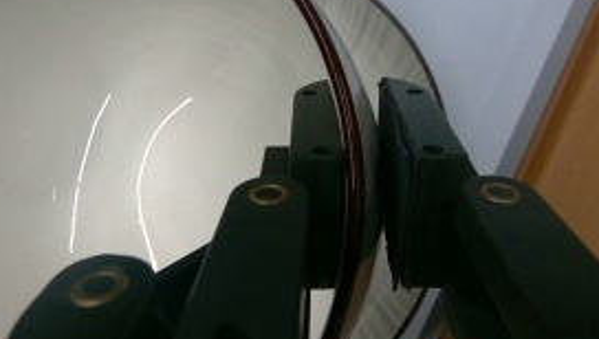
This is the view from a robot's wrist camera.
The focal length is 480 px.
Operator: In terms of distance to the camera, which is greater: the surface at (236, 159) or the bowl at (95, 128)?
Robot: The bowl at (95, 128).
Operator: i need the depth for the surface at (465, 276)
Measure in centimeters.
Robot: Roughly 7.8cm.
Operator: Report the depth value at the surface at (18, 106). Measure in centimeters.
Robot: Roughly 16.3cm.
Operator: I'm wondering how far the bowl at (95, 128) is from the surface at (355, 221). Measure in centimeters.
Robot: Roughly 11.8cm.
